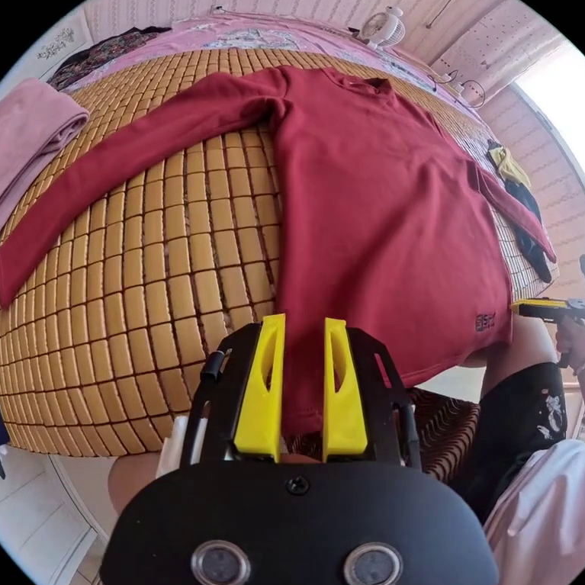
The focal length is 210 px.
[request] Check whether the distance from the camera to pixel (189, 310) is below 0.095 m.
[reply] No.
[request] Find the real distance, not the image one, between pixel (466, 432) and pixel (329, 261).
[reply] About 0.36 m.
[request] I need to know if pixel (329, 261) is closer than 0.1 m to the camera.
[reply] No.
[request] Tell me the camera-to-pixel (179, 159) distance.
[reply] About 0.21 m.
